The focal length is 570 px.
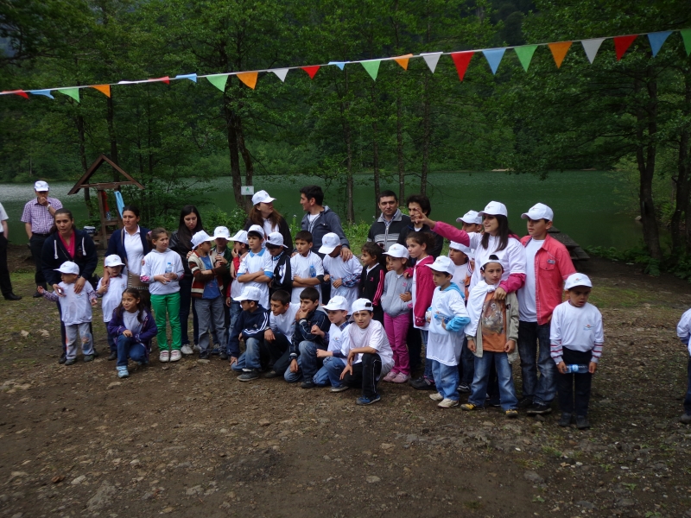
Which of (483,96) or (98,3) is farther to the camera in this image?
(483,96)

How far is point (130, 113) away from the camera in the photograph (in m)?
20.0

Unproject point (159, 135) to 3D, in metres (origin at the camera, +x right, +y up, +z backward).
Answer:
(-6.57, 4.34, -20.03)

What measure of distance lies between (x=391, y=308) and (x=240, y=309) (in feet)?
5.57

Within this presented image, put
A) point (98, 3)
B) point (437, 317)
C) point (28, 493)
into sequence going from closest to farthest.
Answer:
point (28, 493)
point (437, 317)
point (98, 3)

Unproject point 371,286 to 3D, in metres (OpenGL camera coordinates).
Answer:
(0.25, -0.26, -5.40)

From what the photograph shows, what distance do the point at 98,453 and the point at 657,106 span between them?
14.6 metres

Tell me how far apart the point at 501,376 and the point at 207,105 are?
1793cm

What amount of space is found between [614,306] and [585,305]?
607 cm

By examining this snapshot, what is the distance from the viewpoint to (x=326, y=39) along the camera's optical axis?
62.6 feet

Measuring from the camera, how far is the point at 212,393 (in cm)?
532

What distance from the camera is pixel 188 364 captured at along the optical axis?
20.0 feet

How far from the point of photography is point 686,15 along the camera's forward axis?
19.7 ft

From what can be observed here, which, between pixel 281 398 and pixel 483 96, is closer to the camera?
pixel 281 398

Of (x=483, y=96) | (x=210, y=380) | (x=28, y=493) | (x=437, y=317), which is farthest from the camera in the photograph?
(x=483, y=96)

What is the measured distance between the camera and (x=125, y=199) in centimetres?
1864

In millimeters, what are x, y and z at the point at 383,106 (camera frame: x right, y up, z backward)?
(1335, 5415, -20156)

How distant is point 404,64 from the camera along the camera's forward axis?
7.30 meters

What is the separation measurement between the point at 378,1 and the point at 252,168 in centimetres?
712

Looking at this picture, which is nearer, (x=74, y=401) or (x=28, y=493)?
(x=28, y=493)

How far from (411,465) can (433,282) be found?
5.75 feet

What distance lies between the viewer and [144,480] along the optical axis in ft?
12.3

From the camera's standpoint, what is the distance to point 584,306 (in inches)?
165
